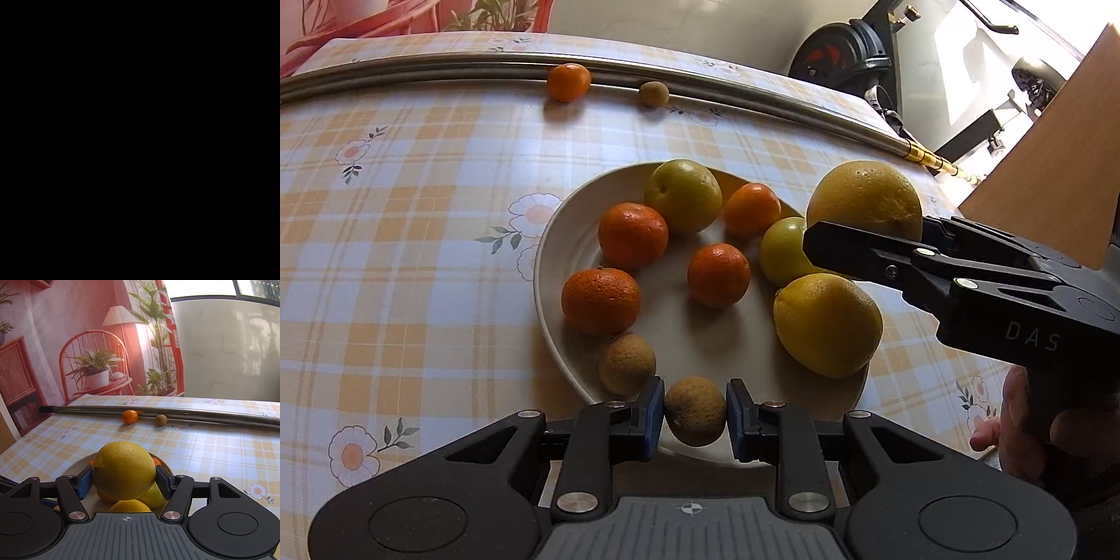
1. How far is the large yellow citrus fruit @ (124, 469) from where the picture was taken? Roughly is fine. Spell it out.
eleven centimetres
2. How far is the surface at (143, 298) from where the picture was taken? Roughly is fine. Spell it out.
eighty-four centimetres
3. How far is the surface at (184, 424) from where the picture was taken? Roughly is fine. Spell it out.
thirty-seven centimetres
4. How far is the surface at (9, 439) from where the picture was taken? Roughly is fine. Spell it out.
ninety-two centimetres
